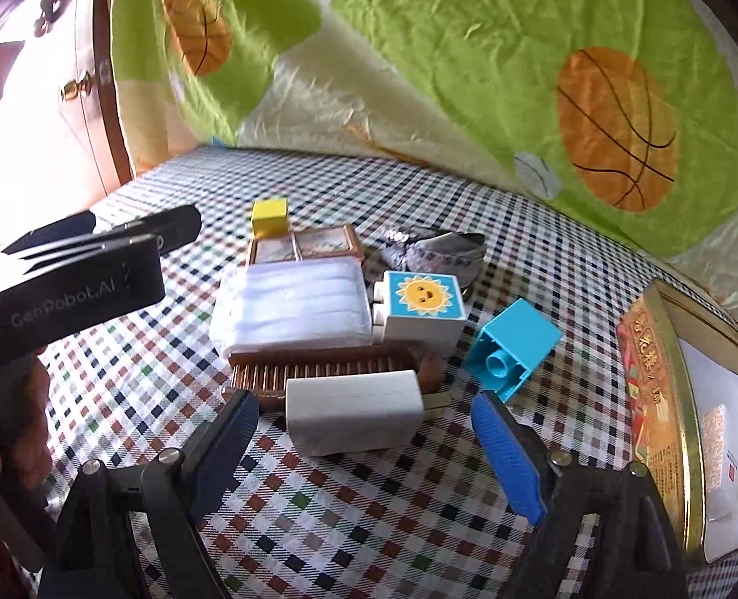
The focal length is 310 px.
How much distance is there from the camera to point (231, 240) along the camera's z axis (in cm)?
22.0

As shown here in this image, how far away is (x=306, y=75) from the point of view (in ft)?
0.906

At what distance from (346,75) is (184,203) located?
0.224m

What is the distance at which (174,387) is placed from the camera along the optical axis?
0.426 feet

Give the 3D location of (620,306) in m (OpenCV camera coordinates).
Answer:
(0.218, 0.004, 0.198)

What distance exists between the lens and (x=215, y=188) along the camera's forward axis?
0.288 m

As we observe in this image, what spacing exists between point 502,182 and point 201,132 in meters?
0.435

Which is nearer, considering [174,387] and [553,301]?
[174,387]

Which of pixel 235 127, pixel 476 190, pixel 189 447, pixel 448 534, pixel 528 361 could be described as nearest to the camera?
pixel 189 447

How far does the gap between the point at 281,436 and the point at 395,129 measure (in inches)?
12.54

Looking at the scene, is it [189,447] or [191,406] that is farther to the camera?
[191,406]

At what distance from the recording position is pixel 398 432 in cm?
10.3

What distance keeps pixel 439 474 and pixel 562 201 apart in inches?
12.44

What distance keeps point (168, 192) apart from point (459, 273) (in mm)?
330

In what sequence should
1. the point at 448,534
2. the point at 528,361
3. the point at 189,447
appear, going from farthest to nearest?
the point at 528,361 > the point at 448,534 > the point at 189,447

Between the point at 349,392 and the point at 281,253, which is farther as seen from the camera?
the point at 281,253

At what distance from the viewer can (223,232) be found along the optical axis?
0.228m

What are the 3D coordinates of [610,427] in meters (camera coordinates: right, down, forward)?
(0.141, 0.072, 0.125)

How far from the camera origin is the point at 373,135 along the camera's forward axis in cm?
31.5

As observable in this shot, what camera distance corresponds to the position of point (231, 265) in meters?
0.199

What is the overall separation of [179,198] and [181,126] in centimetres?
23.9

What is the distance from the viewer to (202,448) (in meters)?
0.068

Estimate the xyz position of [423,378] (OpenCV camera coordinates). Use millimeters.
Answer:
(24, 35, 131)
